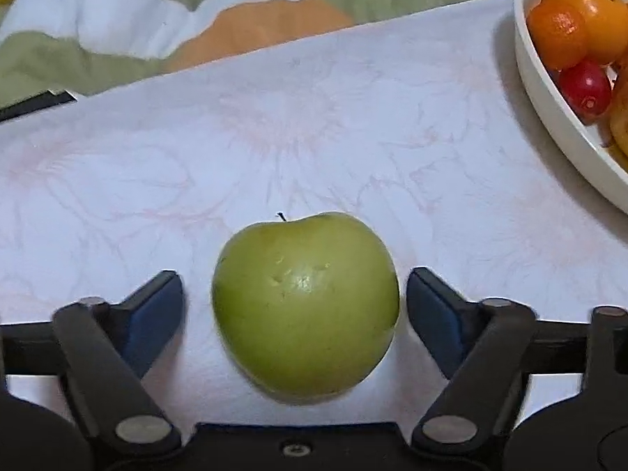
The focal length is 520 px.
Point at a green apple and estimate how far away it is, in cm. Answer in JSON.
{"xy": [302, 294], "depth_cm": 12.3}
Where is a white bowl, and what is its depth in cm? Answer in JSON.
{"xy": [577, 140], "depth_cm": 21.1}
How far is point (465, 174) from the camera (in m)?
0.22
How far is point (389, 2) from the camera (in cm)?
49.5
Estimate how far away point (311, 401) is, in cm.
15.6
